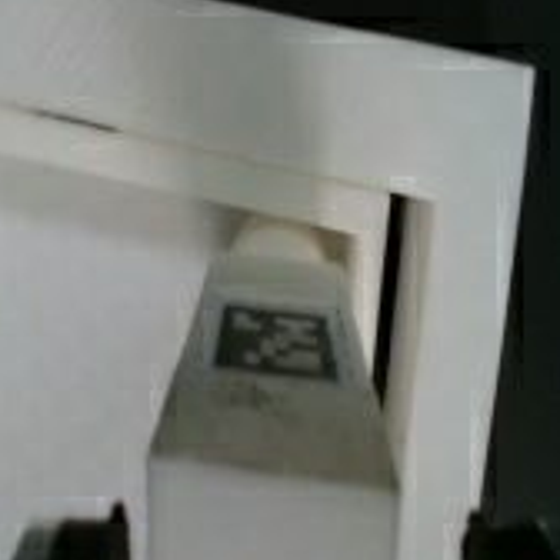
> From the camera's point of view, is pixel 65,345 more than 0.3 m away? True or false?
False.
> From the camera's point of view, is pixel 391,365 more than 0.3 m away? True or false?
False.
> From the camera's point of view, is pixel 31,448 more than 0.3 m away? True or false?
False.
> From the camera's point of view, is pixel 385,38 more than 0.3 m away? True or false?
False.
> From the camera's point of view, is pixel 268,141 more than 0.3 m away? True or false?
False.
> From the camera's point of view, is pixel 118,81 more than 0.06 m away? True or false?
True.
